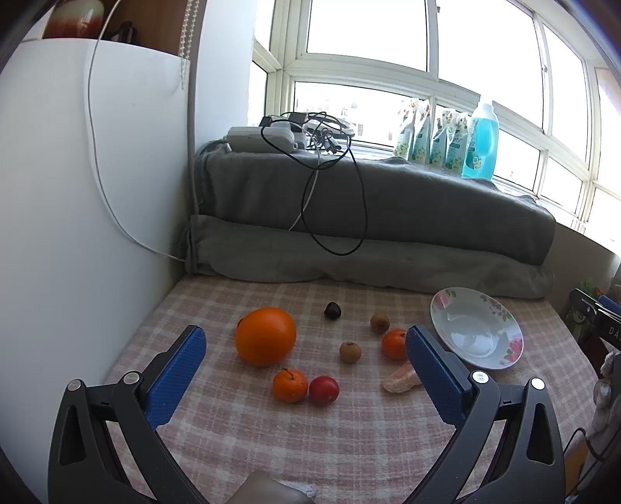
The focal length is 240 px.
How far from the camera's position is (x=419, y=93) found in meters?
0.832

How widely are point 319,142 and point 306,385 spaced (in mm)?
576

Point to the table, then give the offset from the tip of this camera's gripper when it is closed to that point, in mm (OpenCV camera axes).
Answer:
[348,434], offset (42, 139, 55)

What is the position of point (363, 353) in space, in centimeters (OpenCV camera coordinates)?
(7.3, 12.2, 28.3)

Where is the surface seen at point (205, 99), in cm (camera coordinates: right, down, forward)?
(-19.7, -31.0, 36.2)

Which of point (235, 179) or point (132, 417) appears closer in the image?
point (132, 417)

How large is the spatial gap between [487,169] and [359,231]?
1.892 feet

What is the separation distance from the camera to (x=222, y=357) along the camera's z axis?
0.261m

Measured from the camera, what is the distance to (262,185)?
0.392 meters

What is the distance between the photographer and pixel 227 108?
1.520ft

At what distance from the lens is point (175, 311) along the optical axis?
0.317 m

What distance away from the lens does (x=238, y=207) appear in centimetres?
41.4

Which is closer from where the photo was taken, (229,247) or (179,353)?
(179,353)

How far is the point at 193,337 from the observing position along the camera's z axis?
92mm

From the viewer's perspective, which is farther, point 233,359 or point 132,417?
point 233,359

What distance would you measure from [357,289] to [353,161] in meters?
0.214

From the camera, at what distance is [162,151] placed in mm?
298

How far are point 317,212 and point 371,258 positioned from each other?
0.392ft

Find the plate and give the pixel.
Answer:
(500, 361)
